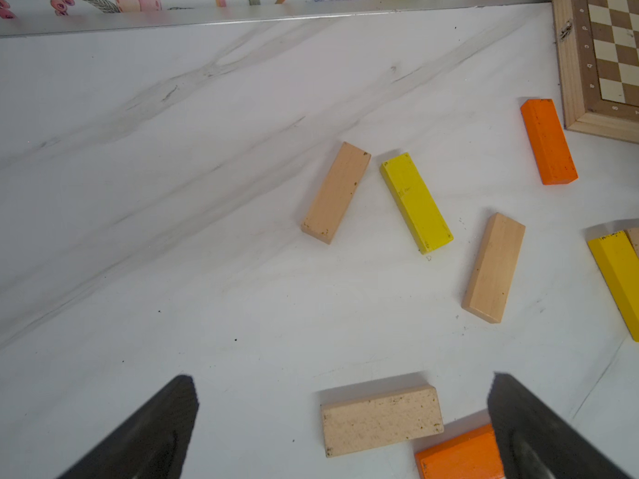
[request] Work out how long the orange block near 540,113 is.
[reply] 9.0 centimeters
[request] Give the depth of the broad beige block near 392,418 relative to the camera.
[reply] 22.8 centimeters
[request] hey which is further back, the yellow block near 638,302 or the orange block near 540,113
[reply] The orange block
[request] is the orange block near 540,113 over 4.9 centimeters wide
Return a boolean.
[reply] False
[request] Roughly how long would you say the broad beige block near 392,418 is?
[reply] 8.7 centimeters
